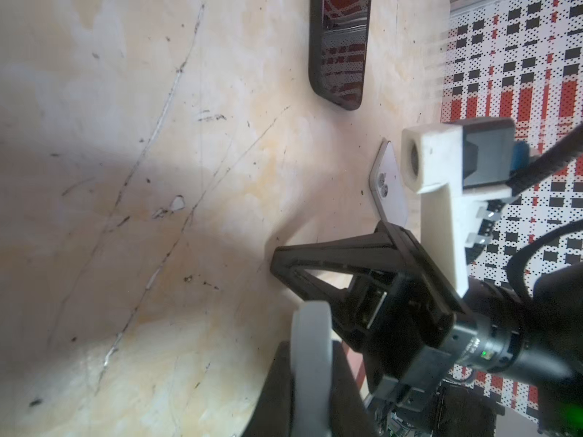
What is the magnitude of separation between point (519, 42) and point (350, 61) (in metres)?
0.61

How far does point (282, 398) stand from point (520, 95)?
0.75 m

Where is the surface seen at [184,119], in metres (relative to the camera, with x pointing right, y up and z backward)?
(-0.049, 0.043, -0.118)

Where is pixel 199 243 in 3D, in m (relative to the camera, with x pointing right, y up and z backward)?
(-0.046, -0.012, -0.129)

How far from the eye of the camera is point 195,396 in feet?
0.45

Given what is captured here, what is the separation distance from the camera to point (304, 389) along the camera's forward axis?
68 millimetres

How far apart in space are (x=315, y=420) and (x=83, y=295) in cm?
9.2

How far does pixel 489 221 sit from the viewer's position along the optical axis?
4.95 inches

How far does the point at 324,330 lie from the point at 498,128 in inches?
4.49

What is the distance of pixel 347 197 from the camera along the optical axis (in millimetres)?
243

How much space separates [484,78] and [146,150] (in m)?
0.75

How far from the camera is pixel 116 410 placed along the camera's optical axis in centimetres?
10.9

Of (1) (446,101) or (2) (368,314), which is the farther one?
(1) (446,101)

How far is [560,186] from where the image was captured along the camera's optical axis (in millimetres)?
477

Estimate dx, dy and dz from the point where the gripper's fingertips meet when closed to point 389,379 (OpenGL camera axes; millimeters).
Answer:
(47, -31, -35)

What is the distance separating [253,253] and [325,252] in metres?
0.05

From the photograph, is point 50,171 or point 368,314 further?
point 368,314

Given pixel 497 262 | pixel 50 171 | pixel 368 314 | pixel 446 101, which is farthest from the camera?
pixel 446 101

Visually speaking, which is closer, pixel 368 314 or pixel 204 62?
pixel 204 62

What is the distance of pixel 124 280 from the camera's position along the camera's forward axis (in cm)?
10.7

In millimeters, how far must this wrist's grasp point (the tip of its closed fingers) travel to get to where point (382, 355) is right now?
71

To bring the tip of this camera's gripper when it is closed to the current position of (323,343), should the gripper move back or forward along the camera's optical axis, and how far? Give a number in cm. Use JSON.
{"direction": "back", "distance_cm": 2.1}

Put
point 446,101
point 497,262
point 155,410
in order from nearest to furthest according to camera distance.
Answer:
point 155,410 < point 497,262 < point 446,101

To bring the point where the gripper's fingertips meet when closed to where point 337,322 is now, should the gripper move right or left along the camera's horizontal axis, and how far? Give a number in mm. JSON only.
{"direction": "right", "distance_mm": 25}

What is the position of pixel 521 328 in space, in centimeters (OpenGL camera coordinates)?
(14.0, -6.2, -14.0)

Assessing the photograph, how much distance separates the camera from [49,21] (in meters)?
0.08

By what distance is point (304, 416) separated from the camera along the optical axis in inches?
2.57
